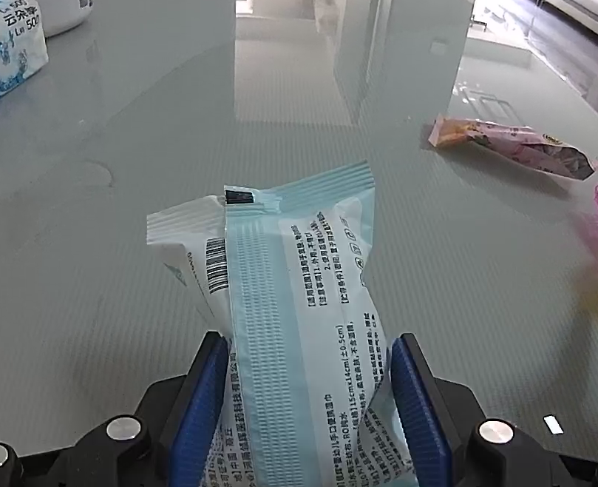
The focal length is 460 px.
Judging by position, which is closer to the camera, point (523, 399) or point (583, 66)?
point (523, 399)

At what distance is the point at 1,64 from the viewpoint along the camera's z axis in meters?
0.313

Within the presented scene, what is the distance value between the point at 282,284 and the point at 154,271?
4.64 inches

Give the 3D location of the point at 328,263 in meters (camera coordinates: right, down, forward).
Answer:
(0.008, 0.005, 0.120)

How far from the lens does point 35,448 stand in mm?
143

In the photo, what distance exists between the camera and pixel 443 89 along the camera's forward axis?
1.297 feet

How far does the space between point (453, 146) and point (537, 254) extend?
0.113 meters

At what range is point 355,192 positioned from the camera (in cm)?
13.8

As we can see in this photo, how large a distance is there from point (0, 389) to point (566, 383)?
10.10 inches

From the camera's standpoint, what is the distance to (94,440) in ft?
0.233

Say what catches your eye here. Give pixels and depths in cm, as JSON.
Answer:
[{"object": "wipes packet", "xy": [281, 320], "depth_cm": 11.3}]

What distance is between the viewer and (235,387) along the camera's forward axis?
10.9cm

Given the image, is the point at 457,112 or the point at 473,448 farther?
the point at 457,112

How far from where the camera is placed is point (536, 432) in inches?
6.44

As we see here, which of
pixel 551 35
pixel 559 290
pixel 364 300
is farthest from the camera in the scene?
pixel 551 35

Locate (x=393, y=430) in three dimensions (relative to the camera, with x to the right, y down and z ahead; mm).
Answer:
(24, 47, 106)

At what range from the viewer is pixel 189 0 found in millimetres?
561

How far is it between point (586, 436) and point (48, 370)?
239 mm
